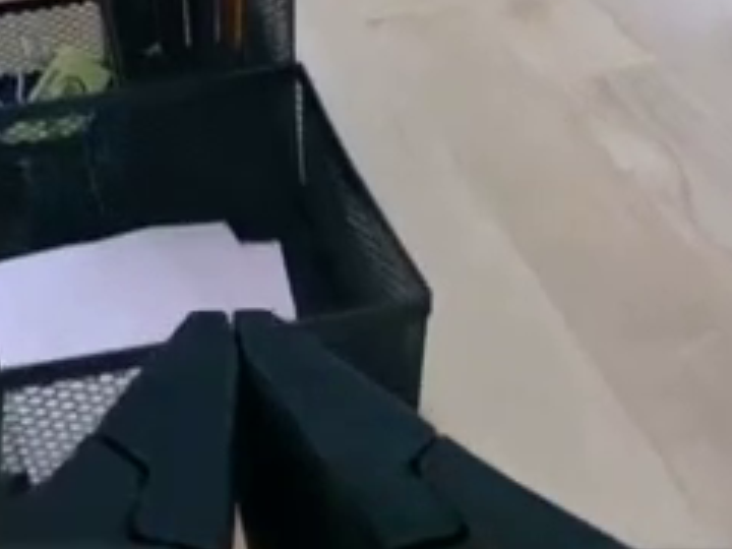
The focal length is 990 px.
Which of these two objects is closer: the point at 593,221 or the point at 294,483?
the point at 294,483

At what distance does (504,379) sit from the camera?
0.265m

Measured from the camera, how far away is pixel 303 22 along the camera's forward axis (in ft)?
1.334

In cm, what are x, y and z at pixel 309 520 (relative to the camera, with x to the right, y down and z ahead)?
(-0.4, 1.8, 7.6)

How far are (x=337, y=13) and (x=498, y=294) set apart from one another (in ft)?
0.569

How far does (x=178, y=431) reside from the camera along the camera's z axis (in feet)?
0.243

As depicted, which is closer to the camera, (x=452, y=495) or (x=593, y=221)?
(x=452, y=495)

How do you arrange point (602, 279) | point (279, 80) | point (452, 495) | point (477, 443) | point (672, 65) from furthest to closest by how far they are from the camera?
point (672, 65)
point (602, 279)
point (279, 80)
point (477, 443)
point (452, 495)

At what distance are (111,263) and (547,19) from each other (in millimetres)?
227

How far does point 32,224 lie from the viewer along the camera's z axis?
276mm

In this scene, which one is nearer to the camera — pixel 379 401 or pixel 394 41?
pixel 379 401

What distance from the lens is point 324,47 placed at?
39.1 cm

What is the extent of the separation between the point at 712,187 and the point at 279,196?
0.436 ft

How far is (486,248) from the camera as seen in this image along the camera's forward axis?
11.89 inches

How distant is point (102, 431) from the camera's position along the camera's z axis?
0.241 ft

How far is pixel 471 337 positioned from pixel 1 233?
0.134m

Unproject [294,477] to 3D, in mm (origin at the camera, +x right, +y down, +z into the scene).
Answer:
(-6, 15, 78)

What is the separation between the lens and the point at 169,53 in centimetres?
26.9

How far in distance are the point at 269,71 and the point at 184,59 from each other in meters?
0.024

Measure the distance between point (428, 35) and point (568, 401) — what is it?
0.186 m

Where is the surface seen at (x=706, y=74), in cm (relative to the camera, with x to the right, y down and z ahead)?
(11.6, -7.2, 37.9)

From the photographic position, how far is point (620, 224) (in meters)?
0.313

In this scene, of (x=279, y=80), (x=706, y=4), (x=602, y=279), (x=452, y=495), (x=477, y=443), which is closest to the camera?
(x=452, y=495)
